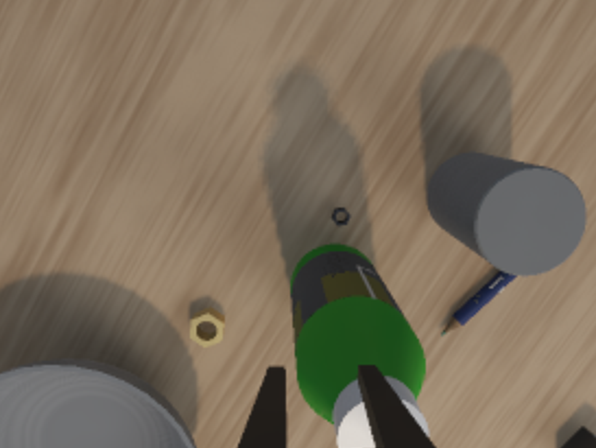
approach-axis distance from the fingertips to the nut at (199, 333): 15.9 cm
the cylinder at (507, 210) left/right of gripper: Right
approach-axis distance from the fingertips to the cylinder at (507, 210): 9.5 cm
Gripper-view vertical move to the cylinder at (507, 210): Up
